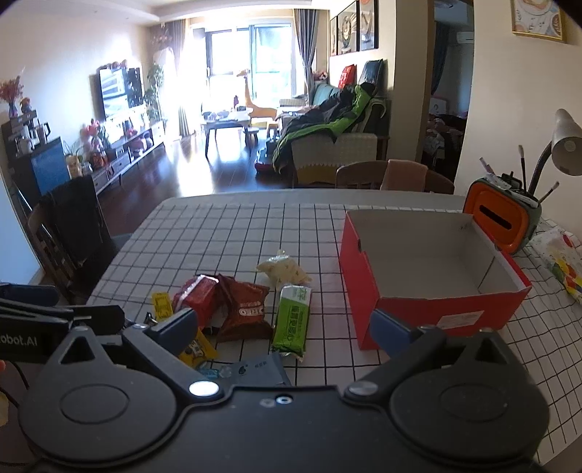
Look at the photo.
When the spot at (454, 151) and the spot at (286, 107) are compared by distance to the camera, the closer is the spot at (454, 151).
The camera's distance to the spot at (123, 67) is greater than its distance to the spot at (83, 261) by 1.7 m.
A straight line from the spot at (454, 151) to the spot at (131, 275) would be 3.6 m long.
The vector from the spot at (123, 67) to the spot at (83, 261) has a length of 3.4 m.
